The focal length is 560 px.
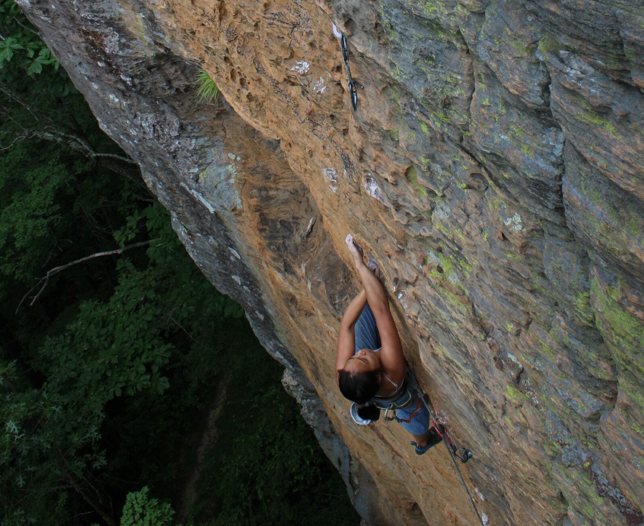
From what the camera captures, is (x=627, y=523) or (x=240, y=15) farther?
(x=240, y=15)

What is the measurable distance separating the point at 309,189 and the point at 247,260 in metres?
1.68

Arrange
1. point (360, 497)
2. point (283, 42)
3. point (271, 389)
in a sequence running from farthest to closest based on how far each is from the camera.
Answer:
1. point (271, 389)
2. point (360, 497)
3. point (283, 42)

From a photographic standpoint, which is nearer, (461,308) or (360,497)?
(461,308)

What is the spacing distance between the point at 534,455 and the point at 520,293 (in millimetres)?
882

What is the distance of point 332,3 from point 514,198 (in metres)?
1.31

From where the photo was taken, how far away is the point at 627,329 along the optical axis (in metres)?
1.82

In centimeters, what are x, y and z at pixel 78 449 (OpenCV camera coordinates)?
(-418, 319, 976)

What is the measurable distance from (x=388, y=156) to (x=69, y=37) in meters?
4.13

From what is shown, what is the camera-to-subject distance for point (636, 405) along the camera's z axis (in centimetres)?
198

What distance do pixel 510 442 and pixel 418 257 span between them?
1.08 m

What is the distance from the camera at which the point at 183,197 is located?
6.14 metres

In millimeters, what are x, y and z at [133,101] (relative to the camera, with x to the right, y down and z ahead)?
(-1838, -1579, 5559)

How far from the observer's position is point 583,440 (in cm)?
236

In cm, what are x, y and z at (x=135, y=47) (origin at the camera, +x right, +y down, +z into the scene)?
(-163, -188, 497)

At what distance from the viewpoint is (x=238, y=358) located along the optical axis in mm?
11436

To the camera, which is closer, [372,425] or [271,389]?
[372,425]

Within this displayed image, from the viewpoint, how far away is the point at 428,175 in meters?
2.66

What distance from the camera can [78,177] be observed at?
41.7 feet

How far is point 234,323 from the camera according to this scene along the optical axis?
11.5 metres

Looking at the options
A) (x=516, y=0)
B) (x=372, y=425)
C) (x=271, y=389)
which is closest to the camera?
(x=516, y=0)

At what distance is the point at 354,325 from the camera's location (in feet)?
13.2

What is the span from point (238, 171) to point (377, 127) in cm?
269
